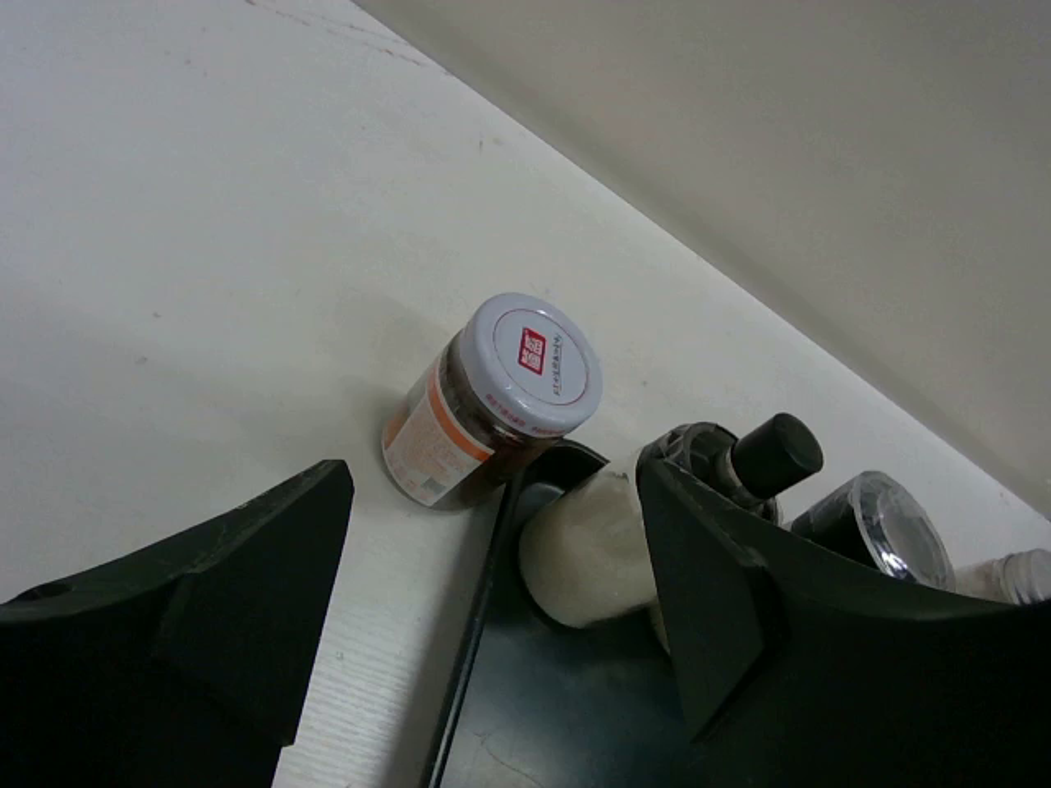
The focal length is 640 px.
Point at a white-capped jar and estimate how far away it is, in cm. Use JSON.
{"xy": [516, 381], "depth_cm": 23.7}
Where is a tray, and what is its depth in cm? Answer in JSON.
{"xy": [552, 706], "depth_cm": 28.5}
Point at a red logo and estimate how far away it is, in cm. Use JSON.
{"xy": [531, 352], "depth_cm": 24.9}
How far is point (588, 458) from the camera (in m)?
0.34
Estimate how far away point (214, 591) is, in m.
0.09
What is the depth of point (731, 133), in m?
0.53
